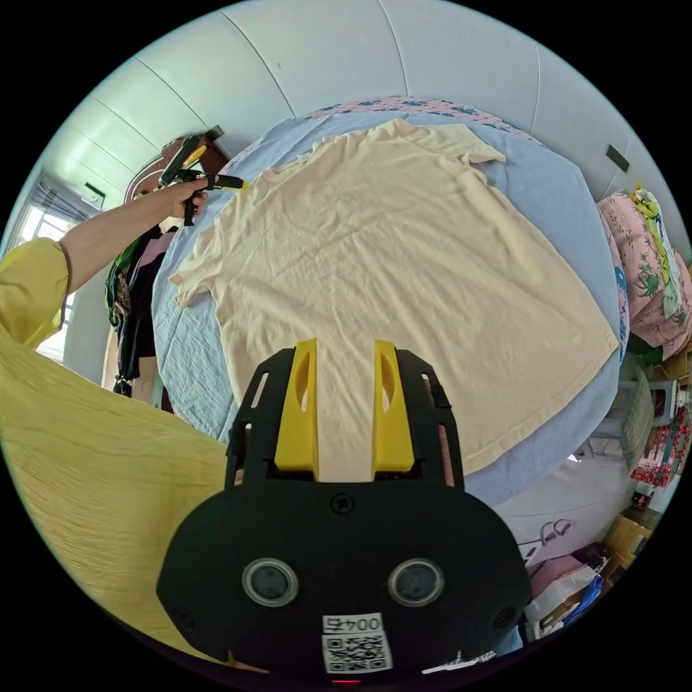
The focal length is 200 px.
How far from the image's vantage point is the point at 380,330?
284mm

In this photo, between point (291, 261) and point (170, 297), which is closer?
point (291, 261)

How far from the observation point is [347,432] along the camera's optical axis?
0.276m

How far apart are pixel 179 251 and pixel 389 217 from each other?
646mm

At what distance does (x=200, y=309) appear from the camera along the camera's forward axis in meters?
0.393

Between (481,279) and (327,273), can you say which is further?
(327,273)

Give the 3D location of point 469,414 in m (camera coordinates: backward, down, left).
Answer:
(-0.234, 0.081, -0.163)

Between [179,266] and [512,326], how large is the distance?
2.686 ft

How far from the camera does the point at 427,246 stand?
27.9 centimetres

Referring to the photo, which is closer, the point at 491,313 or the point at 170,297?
the point at 491,313

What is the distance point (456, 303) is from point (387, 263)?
0.121 meters

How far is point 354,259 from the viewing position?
1.018ft

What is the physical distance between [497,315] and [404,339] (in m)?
0.141

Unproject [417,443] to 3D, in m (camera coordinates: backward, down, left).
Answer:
(-0.066, 0.032, -0.025)

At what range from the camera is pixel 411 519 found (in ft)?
0.135

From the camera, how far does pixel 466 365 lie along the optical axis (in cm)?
24.4

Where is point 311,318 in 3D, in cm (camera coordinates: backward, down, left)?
(-31.5, -5.5, 5.7)

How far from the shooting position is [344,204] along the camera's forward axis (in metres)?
0.334

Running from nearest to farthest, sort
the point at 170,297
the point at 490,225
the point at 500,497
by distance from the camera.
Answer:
1. the point at 500,497
2. the point at 490,225
3. the point at 170,297

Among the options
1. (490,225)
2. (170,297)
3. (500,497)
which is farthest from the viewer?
(170,297)

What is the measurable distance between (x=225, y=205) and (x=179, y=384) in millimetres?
520

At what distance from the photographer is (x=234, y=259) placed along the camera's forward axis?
0.385 meters

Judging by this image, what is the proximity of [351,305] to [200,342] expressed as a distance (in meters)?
0.339
